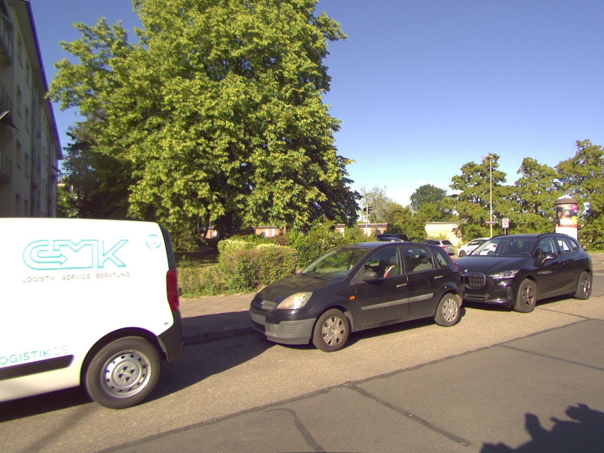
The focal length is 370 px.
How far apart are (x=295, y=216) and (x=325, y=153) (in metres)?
3.72

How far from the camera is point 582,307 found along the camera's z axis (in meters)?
6.89

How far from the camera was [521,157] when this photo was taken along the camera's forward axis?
36058 millimetres

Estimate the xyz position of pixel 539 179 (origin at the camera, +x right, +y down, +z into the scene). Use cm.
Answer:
(2257, -429, 3422)

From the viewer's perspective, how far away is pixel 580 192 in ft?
109

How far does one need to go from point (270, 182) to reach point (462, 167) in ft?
95.5

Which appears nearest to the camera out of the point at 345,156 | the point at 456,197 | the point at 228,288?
the point at 228,288

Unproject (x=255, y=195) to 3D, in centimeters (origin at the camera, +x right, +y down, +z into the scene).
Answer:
(-187, -121, 1526)

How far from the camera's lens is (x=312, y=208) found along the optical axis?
754 inches

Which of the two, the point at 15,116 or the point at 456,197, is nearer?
the point at 15,116

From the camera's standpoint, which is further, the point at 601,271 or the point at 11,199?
the point at 11,199

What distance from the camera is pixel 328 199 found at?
733 inches

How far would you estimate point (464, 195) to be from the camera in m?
36.3

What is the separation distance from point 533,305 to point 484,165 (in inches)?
1250

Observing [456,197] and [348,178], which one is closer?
[348,178]

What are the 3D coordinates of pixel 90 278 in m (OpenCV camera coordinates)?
(-1.87, 0.44, 3.39)

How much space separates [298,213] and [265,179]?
1.92 metres

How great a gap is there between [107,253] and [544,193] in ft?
128

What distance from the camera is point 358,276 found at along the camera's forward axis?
17.8 feet

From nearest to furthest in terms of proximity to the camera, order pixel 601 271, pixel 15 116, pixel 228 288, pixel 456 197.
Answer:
pixel 228 288, pixel 601 271, pixel 15 116, pixel 456 197

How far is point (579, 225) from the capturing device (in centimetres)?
3183

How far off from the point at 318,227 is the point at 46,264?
515 inches

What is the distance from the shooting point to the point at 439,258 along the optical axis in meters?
6.37
